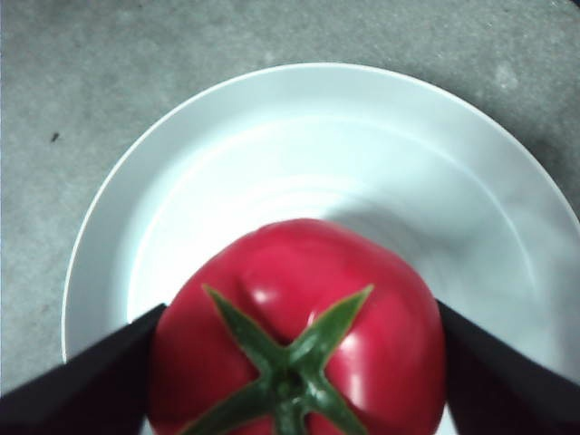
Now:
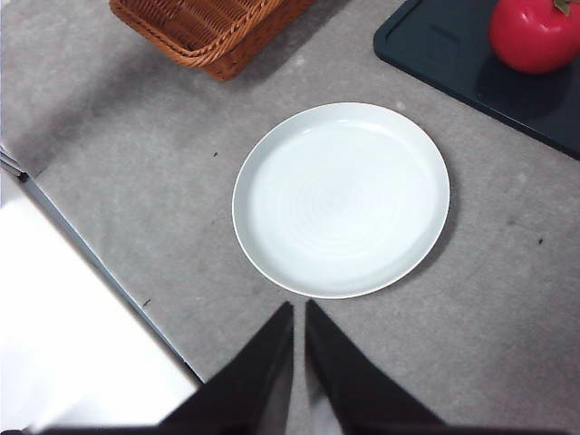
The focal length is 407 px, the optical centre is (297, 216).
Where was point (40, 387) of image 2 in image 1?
out of view
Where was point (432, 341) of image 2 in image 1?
out of view
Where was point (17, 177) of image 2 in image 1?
out of view
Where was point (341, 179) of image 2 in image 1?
hidden
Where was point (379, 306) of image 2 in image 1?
out of view
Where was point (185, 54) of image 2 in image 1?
out of view
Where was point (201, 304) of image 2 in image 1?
out of view
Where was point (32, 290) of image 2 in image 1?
out of view
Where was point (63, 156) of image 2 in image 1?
out of view
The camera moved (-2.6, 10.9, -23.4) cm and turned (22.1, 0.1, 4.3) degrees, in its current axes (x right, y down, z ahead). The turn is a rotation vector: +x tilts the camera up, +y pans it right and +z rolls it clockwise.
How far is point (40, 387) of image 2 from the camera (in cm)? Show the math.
In image 1: out of view, so can't triangulate
Depth by eye ~ 35.6 cm
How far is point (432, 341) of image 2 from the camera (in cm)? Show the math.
In image 1: out of view, so can't triangulate
Depth by eye ~ 30.1 cm
